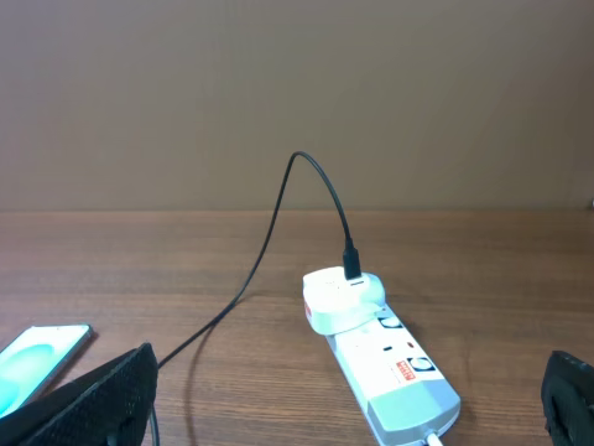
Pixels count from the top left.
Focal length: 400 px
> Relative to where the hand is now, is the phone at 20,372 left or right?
left
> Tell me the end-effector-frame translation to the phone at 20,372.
28.3 cm to the left, then 18.7 cm down, then 18.3 cm forward
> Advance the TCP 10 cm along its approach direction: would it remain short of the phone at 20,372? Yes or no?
yes
